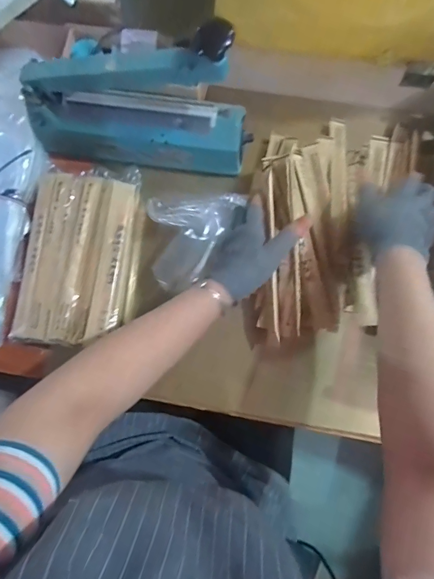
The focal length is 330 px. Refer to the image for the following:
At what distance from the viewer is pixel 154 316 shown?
359 mm

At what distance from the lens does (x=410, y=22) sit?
400 mm

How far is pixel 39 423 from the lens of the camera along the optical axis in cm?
28.3

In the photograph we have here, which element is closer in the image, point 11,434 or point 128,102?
point 11,434

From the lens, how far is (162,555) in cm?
22.1

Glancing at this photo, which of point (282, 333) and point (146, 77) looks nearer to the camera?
point (146, 77)

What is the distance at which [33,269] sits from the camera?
45.6 centimetres

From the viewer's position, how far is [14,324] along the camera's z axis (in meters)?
0.458

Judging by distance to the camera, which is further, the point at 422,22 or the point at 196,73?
the point at 422,22

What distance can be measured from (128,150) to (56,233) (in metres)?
0.158

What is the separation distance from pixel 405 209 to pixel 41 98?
0.478 metres

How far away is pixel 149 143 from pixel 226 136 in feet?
0.350

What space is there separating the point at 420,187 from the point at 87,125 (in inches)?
17.99

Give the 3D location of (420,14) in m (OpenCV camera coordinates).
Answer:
(0.238, -0.321, 0.390)

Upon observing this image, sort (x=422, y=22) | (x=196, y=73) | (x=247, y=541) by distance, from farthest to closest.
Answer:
(x=422, y=22), (x=196, y=73), (x=247, y=541)

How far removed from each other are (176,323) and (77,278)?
7.13 inches

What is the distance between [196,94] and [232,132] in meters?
0.089

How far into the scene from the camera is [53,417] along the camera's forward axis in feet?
0.955

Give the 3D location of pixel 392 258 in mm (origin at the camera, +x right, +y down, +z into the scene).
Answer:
(182, -32, 345)

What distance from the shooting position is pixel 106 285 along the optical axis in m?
0.451

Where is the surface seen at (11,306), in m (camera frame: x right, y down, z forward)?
(-0.290, 0.024, 0.470)

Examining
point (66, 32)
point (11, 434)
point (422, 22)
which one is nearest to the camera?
point (11, 434)

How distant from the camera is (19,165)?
468mm
